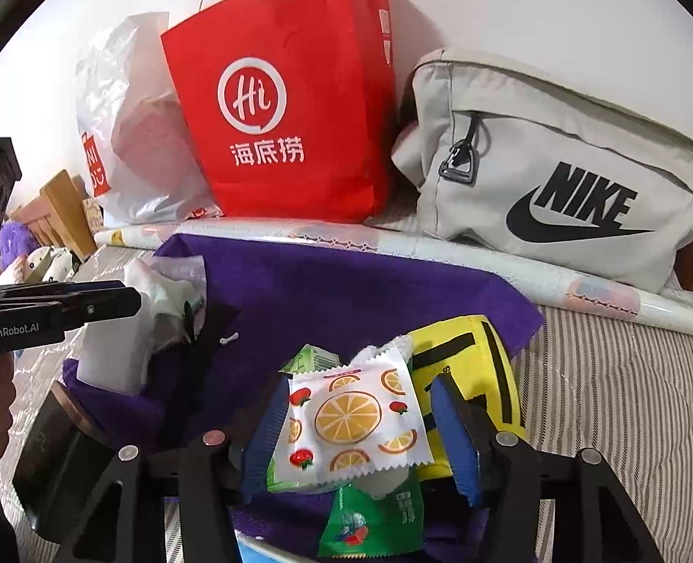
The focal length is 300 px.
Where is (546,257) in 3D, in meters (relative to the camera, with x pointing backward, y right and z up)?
(-0.216, 0.168, 0.023)

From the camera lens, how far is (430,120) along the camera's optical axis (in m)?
0.238

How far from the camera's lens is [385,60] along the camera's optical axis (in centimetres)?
24.8

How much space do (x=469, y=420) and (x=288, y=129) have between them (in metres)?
0.285

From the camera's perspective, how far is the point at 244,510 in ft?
0.403

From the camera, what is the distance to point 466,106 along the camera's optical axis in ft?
0.687

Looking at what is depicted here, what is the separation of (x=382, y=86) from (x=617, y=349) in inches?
12.94

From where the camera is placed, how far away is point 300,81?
0.750 ft

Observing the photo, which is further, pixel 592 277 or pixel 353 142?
pixel 353 142

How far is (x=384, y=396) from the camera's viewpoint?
0.127 meters

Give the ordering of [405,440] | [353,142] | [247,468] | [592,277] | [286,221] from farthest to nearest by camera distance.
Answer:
[286,221], [353,142], [592,277], [405,440], [247,468]

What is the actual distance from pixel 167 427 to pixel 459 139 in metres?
0.331

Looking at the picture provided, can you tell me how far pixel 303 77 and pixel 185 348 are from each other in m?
0.260

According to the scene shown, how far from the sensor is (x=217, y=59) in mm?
227

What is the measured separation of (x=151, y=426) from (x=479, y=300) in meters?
0.269

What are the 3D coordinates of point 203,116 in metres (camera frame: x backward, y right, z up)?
(-0.284, -0.166, 0.191)

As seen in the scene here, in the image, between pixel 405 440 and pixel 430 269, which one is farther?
pixel 430 269

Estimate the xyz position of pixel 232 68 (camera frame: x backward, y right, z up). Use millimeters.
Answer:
(-231, -115, 213)

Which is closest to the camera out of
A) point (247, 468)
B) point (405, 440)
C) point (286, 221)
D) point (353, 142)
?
point (247, 468)

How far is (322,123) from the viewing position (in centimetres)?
25.5

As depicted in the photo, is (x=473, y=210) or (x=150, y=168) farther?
(x=150, y=168)

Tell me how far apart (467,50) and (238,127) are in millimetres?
237

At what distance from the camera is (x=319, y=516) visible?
0.128 metres
